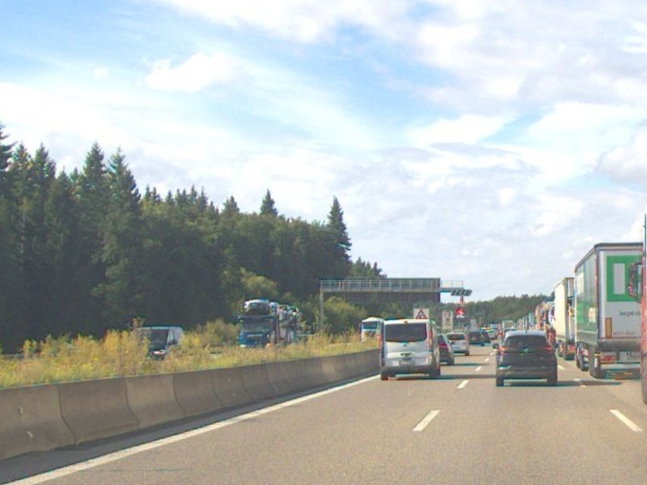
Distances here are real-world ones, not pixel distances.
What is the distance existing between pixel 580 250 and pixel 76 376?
2317 cm

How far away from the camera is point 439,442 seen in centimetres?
2019

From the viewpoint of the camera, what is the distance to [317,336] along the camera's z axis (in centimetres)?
5185

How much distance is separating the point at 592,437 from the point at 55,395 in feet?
25.3

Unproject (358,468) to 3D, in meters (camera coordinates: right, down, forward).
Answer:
(0.38, 2.45, 16.57)

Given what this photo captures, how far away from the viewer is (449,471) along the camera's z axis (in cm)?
1598

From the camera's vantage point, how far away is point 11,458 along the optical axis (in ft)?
61.2

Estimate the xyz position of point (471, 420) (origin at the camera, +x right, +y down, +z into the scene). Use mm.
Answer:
(2579, 2973, 25370)

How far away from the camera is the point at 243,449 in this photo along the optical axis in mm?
19638

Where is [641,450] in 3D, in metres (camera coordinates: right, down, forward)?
(4.07, 2.56, 18.30)

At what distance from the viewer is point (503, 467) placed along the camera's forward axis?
16.4m

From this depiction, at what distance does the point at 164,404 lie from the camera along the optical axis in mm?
27291

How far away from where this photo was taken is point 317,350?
49.5 meters

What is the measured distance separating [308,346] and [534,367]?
1039 cm

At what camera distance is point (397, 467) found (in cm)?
1657

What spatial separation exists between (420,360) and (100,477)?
1291 inches
